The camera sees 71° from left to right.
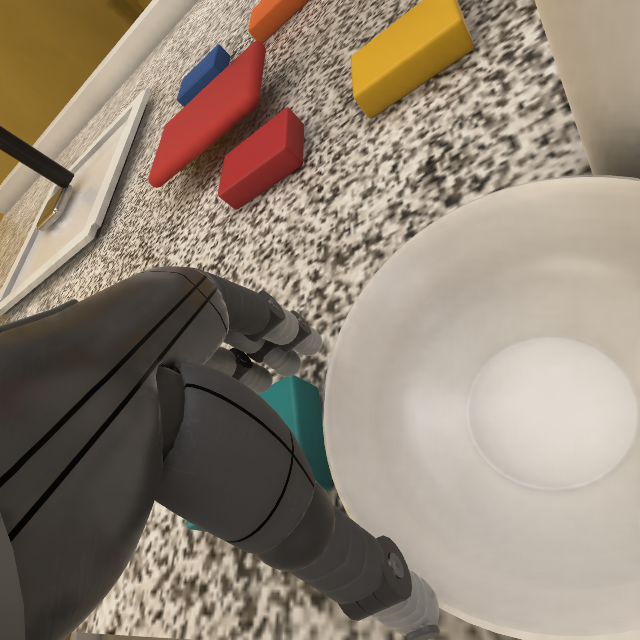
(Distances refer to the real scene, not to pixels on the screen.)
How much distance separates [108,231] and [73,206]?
0.269 m

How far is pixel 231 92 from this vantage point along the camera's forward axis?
0.472 metres

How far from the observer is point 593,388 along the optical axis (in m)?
0.170

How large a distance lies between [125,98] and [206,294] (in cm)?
125.9

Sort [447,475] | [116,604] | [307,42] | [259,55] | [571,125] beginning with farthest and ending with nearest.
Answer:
1. [307,42]
2. [259,55]
3. [116,604]
4. [571,125]
5. [447,475]

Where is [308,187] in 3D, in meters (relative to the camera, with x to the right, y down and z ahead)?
(-0.010, -0.113, 0.379)

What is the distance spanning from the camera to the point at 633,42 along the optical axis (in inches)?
4.92

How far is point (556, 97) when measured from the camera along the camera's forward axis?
0.251m

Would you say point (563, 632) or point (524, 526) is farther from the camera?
point (524, 526)

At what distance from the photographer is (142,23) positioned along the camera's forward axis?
112.7cm

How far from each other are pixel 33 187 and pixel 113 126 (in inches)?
30.38

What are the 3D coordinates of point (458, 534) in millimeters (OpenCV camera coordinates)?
(51, 79, 163)

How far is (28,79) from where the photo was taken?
2.278 meters

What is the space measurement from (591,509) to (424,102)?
0.287 metres

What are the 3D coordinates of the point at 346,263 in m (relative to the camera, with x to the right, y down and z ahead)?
(0.018, -0.039, 0.304)

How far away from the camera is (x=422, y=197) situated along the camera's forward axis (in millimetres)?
285

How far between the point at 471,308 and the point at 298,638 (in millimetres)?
175

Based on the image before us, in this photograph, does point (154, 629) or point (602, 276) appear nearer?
point (602, 276)

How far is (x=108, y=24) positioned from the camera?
114.19 inches

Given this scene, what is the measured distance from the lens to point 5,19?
229.1 cm

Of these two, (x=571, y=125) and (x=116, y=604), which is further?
(x=116, y=604)

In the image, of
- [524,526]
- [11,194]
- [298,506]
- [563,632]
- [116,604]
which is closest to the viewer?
[298,506]

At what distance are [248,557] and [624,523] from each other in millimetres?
186
